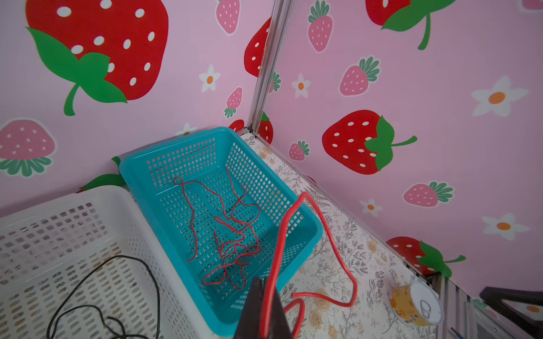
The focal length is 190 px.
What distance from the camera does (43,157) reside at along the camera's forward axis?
31.3cm

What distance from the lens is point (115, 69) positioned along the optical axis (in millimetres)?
317

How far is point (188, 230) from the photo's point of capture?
0.414 metres

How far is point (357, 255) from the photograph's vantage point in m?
0.496

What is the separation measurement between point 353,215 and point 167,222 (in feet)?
1.813

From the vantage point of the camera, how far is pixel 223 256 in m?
0.401

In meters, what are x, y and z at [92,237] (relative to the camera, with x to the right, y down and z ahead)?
(-0.306, 0.099, 0.339)

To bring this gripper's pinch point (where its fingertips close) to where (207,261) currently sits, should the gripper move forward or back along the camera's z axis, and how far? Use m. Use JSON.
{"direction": "forward", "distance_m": 0.293}

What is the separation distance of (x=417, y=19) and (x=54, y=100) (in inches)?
24.42

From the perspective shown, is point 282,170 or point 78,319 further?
point 282,170

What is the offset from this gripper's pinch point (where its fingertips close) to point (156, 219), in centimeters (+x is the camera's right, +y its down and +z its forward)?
(-17.4, 1.2, 21.6)

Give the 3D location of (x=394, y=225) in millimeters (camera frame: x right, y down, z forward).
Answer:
(383, 130, 555)

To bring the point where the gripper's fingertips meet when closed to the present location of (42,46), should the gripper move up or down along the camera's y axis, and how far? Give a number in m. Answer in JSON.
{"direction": "up", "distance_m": 0.211}

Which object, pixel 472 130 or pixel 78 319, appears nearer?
pixel 78 319

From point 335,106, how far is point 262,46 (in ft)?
0.854

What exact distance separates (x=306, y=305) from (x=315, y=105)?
473mm

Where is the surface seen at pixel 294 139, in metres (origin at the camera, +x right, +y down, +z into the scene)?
(0.106, -0.122, 0.651)

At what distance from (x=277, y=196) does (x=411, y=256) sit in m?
0.458

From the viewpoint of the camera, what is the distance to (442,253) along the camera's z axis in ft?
1.650

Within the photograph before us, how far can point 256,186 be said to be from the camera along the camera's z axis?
48.4 cm

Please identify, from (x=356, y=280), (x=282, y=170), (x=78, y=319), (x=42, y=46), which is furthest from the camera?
(x=282, y=170)

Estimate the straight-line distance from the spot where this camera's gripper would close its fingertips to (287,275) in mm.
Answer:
244

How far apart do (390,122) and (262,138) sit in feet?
1.420

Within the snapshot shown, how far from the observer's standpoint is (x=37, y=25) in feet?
0.765

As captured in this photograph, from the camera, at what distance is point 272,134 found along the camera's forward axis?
70.7 cm

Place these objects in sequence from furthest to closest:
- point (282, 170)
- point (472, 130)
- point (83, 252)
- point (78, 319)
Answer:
point (282, 170) > point (472, 130) > point (83, 252) > point (78, 319)

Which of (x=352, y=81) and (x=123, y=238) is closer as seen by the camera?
(x=123, y=238)
